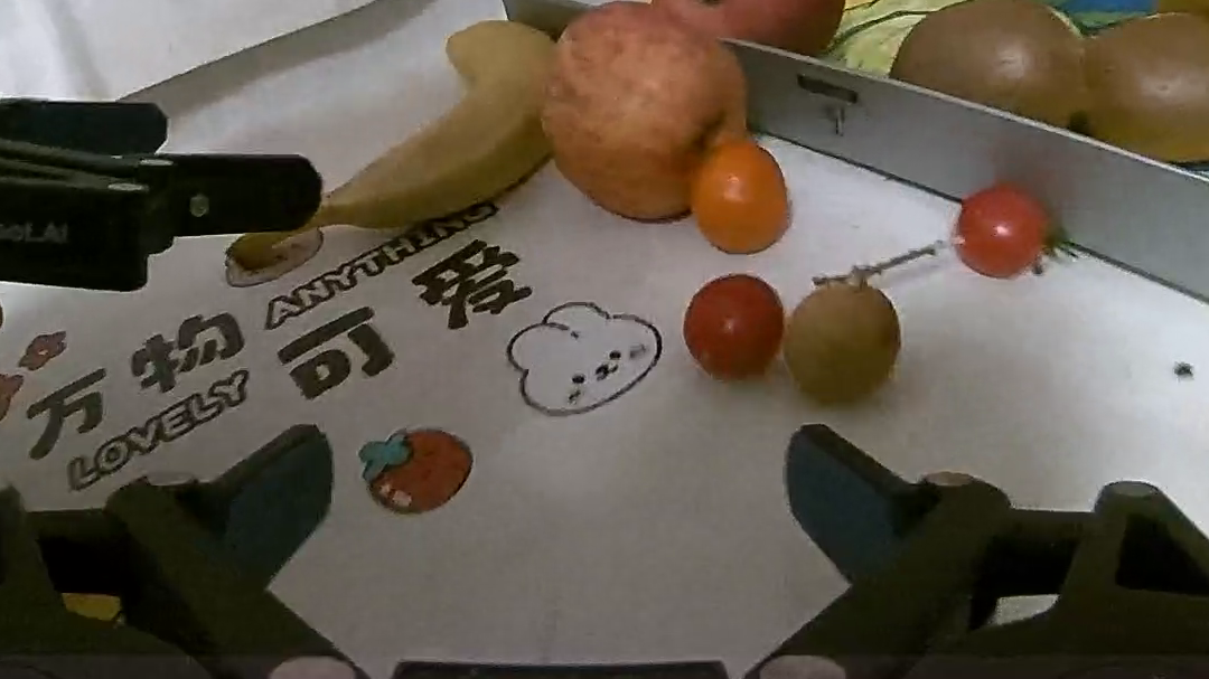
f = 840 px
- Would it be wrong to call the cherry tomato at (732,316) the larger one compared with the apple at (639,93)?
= yes
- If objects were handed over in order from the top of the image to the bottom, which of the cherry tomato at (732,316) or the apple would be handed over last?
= the cherry tomato
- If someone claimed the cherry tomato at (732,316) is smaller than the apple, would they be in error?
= no
